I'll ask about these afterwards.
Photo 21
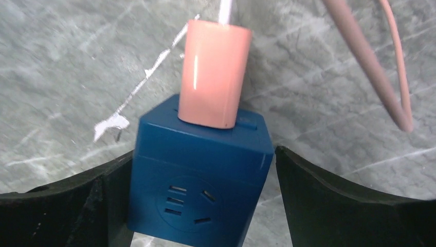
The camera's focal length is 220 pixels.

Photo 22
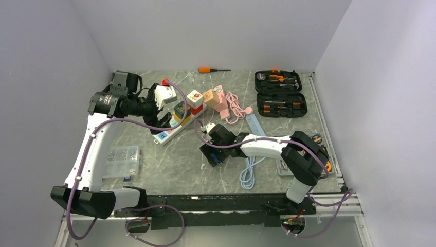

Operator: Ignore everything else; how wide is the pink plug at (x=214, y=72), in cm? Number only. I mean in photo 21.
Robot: 2.5
